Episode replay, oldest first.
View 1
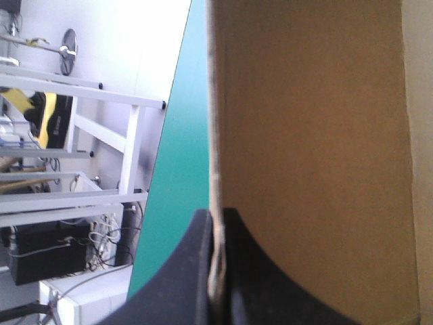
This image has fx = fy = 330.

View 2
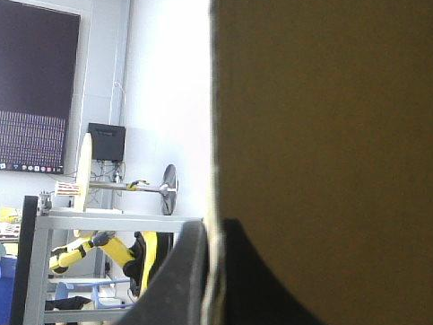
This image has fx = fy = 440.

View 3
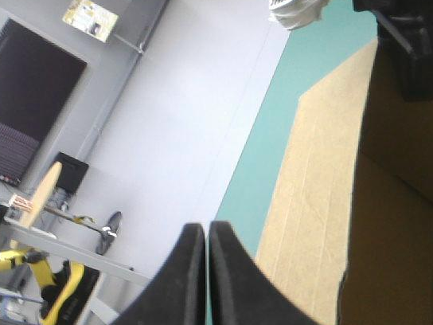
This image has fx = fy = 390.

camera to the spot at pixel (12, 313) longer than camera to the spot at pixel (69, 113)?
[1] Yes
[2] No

[2]

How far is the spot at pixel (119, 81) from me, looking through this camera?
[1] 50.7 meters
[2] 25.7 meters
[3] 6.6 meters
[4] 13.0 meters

[3]

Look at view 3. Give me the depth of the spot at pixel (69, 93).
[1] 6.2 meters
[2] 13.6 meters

[1]

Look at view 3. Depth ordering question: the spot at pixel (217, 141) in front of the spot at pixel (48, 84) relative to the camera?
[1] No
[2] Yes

[2]

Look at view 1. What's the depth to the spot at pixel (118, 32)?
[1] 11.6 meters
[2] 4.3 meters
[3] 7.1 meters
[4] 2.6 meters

[4]

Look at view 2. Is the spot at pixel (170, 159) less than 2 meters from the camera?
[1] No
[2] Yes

[1]

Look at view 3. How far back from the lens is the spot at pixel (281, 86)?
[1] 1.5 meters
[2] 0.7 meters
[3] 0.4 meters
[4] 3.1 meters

[2]

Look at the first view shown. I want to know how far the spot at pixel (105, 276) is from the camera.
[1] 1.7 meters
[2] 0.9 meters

[1]

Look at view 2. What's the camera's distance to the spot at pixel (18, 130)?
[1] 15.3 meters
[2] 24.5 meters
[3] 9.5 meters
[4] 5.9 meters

[4]

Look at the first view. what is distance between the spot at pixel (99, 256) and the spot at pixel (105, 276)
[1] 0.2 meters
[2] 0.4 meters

[2]

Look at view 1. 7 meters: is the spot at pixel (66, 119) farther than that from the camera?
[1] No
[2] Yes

[1]

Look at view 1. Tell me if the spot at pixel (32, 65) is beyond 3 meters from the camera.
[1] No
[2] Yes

[2]

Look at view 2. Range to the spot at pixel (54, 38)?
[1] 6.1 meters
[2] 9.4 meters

[1]

